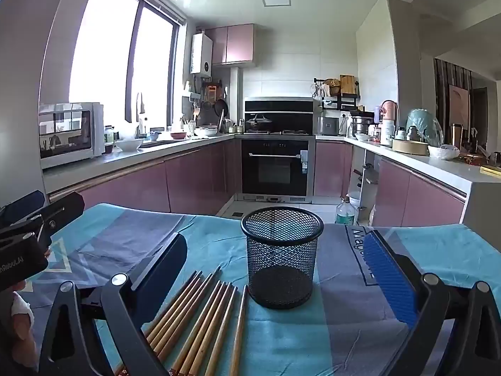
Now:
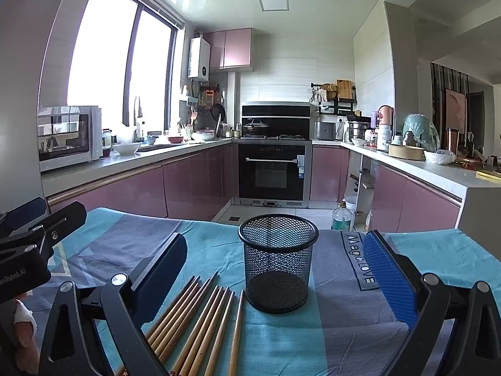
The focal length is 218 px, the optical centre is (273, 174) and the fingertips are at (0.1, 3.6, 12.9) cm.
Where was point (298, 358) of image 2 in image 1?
[301, 356]
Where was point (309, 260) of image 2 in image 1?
[313, 254]
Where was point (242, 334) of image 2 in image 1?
[245, 331]
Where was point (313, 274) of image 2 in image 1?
[318, 269]
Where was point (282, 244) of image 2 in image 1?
[286, 238]
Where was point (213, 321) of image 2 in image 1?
[214, 318]
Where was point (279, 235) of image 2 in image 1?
[282, 229]
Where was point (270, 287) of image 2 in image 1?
[274, 282]
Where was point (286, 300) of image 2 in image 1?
[289, 296]
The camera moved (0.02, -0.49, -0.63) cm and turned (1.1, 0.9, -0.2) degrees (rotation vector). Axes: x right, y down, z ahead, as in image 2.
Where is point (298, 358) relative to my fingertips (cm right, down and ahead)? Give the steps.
Same point in image 1: (301, 356)
Lens distortion: too large to triangulate
Depth by eye ≈ 15.2 cm
Right of the camera ≈ 2.4 cm
Down from the camera ≈ 17.8 cm
From the fingertips = (right, down, depth) − fingertips = (2.4, 17.8, 15.2) − (0.1, 3.6, 12.9) = (2.3, 14.2, 2.3) cm
Would closing now pinch that exact spot? no
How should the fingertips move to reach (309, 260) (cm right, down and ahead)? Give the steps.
Same point in image 1: (313, 254)
Lens distortion: small
Without the rotation = (313, 254) rotated by (-1.1, -0.9, 0.2) degrees = (309, 259)
Shift in y = 259 − 260 = -1 px, too small to triangulate
Depth by eye ≈ 22.6 cm
Right of the camera ≈ 3.9 cm
Down from the camera ≈ 9.5 cm
From the fingertips = (right, down, depth) − fingertips = (3.9, 9.5, 22.6) − (0.1, 3.6, 12.9) = (3.8, 5.9, 9.7) cm
Would closing now pinch that exact spot? no
